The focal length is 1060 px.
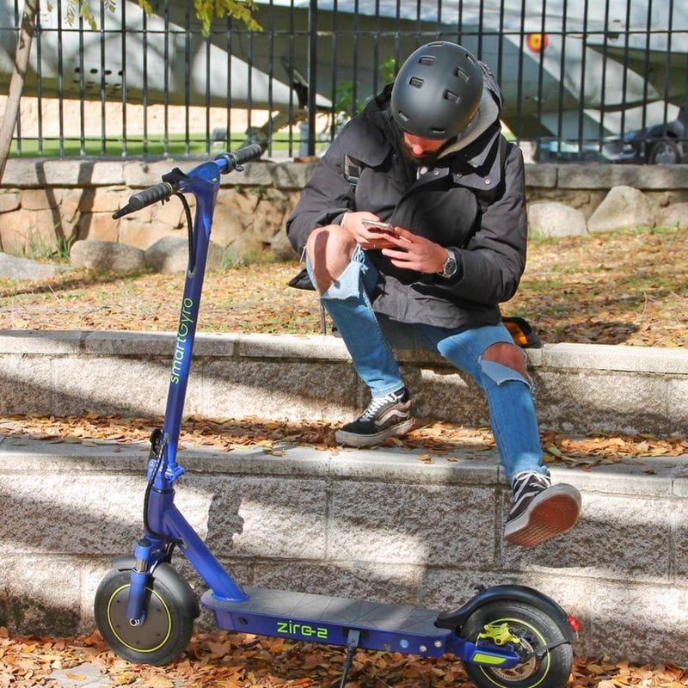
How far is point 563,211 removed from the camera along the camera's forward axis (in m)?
8.47

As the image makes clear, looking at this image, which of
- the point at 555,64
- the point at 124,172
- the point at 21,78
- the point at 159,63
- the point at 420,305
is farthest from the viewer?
the point at 555,64

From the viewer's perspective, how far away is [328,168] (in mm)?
4008

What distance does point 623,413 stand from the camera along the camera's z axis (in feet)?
13.7

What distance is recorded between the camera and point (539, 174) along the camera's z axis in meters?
8.58

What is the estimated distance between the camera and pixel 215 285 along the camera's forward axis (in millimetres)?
6898

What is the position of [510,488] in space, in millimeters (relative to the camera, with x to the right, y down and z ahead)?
(568, 495, 3633)

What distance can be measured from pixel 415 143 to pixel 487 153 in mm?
268

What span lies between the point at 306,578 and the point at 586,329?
2192mm

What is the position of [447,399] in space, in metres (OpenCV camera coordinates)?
(0.42, 0.22, 4.29)

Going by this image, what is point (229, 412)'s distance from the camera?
4.40 m

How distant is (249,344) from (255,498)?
796 millimetres

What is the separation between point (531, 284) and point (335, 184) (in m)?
2.90

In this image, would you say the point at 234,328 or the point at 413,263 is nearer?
the point at 413,263

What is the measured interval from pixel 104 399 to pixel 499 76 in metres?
4.66

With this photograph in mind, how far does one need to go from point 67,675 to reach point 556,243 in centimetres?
568

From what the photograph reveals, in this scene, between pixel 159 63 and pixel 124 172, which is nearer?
pixel 124 172

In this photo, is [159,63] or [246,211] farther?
[159,63]

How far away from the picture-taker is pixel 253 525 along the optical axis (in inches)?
148

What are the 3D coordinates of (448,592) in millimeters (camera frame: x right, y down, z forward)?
(364, 864, 3703)

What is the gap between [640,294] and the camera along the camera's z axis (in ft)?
19.9

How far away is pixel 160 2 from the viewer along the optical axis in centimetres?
1023

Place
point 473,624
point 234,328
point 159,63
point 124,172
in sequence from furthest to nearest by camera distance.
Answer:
point 159,63 → point 124,172 → point 234,328 → point 473,624
